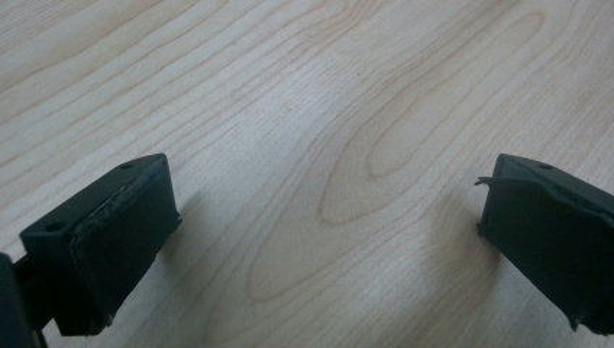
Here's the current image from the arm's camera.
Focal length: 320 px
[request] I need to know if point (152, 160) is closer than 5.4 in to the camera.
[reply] Yes.
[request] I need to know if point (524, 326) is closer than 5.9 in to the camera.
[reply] Yes.
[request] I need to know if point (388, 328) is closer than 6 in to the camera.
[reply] Yes.
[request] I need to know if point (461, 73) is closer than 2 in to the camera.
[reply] No.
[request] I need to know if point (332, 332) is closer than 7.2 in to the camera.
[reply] Yes.
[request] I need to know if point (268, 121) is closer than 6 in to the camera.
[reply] Yes.
